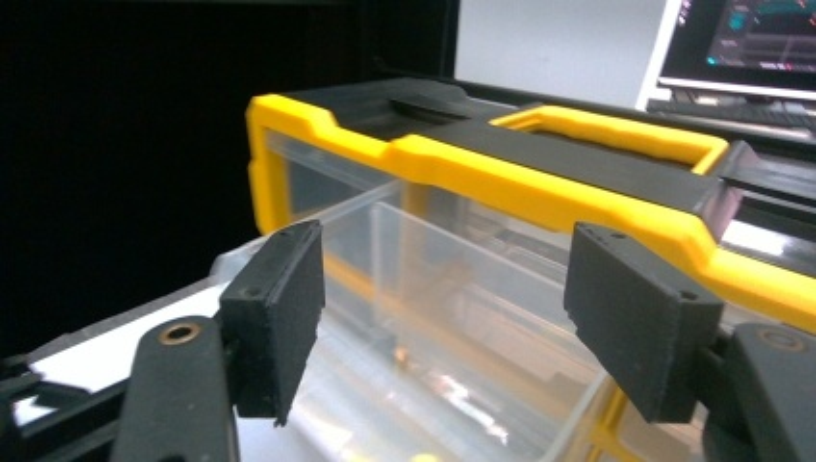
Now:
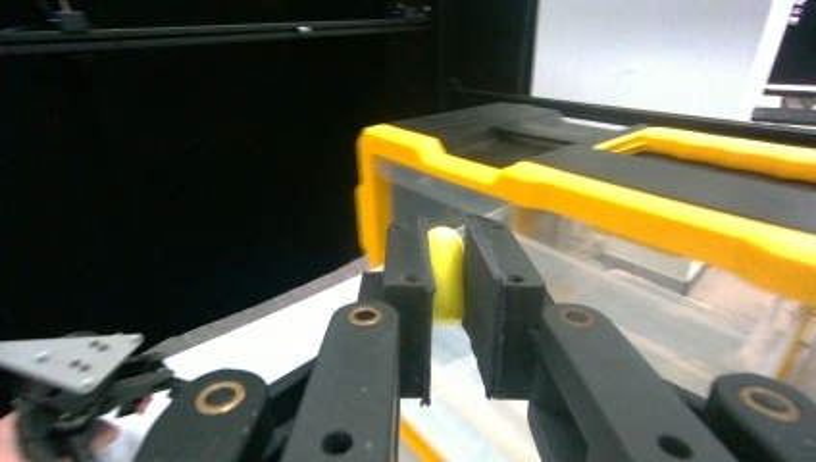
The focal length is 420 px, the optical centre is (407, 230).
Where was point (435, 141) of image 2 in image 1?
[327, 113]
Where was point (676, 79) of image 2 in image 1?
[586, 69]
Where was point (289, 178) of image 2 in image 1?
[200, 157]
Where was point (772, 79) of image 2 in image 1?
[664, 73]
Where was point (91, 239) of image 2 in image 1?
out of view
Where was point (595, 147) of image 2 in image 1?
[490, 122]
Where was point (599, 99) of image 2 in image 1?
[518, 85]
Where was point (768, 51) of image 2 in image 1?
[662, 47]
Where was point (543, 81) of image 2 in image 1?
[467, 66]
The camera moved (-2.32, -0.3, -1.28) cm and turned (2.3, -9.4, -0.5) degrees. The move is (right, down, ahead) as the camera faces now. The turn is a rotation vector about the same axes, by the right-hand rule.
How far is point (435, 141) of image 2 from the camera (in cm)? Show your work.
Same point in image 1: (327, 113)
Lens distortion: small
Without the rotation = (327, 113) rotated by (-2.3, 9.4, 0.5) degrees = (398, 132)
Parallax in x = 398 - 435 = -37 px
Pixels from centre = 398 - 407 = -9 px
Depth = (focal length * move right - pixels from centre * move ahead) / parallax = (420 * (-2.32) - (-9) * (-1.28)) / (-37) = (-974.4 - 11.52) / (-37) = -985.92 / (-37) = 26.6 cm
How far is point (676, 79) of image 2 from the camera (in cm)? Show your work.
Same point in image 1: (586, 69)
Lens distortion: small
Without the rotation = (586, 69) rotated by (-2.3, 9.4, 0.5) degrees = (672, 77)
Parallax in x = 672 - 676 = -4 px, too small to triangulate
Depth ≈ 127.8 cm
